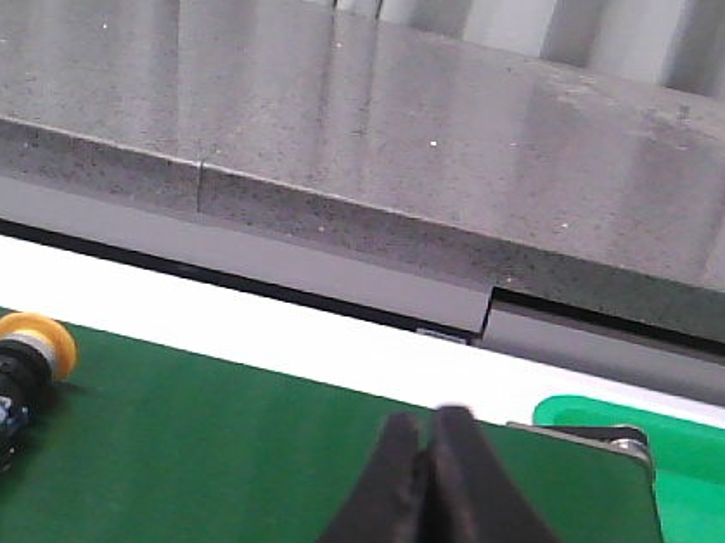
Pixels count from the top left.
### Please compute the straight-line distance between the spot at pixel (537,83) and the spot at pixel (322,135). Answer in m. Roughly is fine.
0.39 m

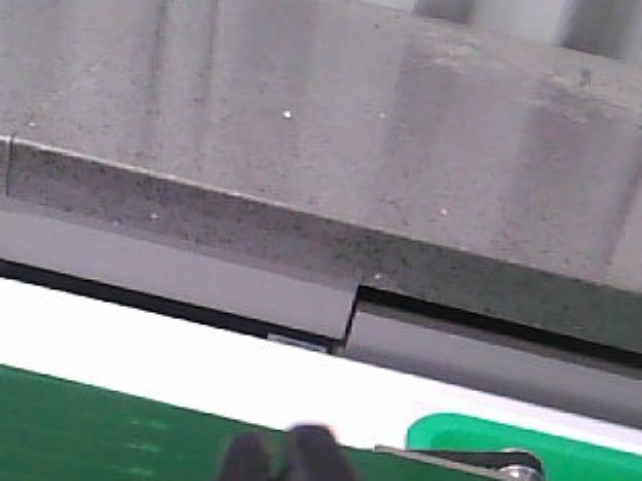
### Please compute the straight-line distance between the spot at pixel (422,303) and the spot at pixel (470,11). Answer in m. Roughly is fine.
0.64 m

